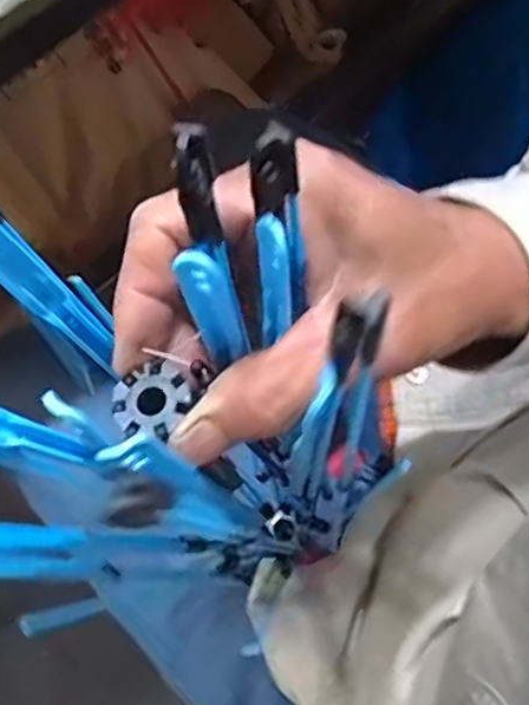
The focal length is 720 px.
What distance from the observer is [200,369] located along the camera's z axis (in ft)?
0.644

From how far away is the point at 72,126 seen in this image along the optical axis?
82.9 cm

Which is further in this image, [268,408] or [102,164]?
[102,164]

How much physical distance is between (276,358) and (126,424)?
1.74 inches

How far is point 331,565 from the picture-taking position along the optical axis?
39.7cm

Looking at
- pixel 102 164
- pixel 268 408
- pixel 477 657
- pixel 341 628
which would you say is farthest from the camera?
pixel 102 164

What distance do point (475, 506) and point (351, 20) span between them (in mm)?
895

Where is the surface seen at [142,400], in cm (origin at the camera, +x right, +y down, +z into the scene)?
(-3.4, 1.3, 19.5)

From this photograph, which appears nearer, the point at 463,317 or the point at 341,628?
the point at 463,317

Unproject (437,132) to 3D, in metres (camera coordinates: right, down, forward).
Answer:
(0.227, -0.292, 0.951)

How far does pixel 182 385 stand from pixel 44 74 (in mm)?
725

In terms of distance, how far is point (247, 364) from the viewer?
18.9 cm

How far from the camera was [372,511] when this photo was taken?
0.396 metres

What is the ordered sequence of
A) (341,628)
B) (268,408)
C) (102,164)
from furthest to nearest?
1. (102,164)
2. (341,628)
3. (268,408)

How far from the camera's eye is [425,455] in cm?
39.2

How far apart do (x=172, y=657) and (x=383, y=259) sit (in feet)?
1.027

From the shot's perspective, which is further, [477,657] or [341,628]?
[341,628]

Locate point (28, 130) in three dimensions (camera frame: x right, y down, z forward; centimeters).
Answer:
(-27.6, -26.1, 80.4)

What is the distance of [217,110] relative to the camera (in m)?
0.867

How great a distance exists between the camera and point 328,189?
18.5cm

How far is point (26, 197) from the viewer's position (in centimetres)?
78.1

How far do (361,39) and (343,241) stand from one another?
39.42 inches

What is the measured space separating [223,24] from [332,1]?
0.140 meters
